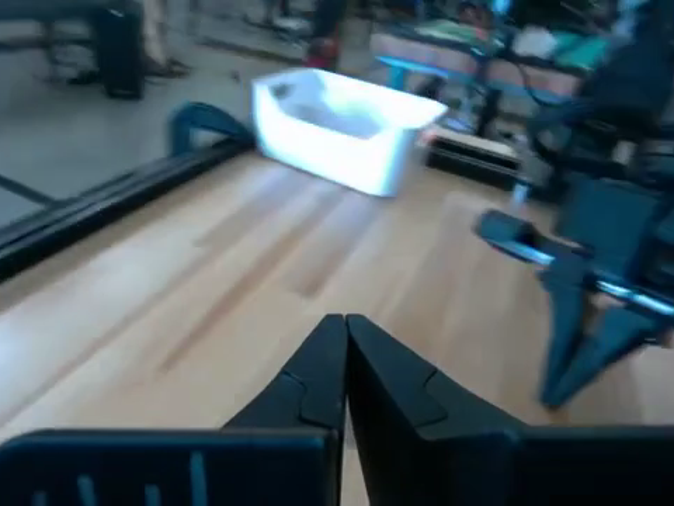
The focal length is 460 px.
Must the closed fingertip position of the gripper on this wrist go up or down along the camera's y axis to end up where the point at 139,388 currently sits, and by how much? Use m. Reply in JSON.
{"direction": "down", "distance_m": 0.057}

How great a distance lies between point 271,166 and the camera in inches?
20.78

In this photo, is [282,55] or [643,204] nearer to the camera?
[643,204]

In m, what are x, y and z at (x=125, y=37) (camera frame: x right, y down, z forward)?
(-1.464, -1.493, 3.045)

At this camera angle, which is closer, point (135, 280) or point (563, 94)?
point (135, 280)

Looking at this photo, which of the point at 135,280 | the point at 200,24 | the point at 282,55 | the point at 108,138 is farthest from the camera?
the point at 200,24

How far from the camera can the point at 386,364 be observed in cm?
7.7

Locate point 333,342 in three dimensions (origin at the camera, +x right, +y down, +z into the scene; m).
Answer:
(-0.001, 0.017, 0.087)

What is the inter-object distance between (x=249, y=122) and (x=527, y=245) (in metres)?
0.36

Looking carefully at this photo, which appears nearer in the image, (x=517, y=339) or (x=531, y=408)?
(x=531, y=408)

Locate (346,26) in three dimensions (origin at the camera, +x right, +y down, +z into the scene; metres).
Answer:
(0.086, -2.333, 4.702)

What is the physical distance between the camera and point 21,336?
263 mm

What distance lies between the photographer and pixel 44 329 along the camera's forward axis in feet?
0.89

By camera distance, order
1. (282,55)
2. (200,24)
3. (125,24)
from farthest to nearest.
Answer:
(200,24), (282,55), (125,24)

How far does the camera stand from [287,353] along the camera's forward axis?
0.29m

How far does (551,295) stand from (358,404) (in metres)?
0.24

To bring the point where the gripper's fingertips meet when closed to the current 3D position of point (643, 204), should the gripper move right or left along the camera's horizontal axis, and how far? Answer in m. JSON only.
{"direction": "right", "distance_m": 0.148}

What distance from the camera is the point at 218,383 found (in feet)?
0.86

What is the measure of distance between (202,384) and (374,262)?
190 millimetres

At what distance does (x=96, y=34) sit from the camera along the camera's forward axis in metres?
3.02

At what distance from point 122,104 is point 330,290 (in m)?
3.36

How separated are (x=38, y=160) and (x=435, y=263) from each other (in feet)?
8.36

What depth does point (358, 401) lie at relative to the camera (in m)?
0.09

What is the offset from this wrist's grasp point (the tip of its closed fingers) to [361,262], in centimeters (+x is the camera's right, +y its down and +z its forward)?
(1.8, -1.2, 28.5)

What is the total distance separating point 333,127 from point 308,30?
4793mm

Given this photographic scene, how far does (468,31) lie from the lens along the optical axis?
165.7cm

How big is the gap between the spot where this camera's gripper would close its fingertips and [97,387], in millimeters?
199
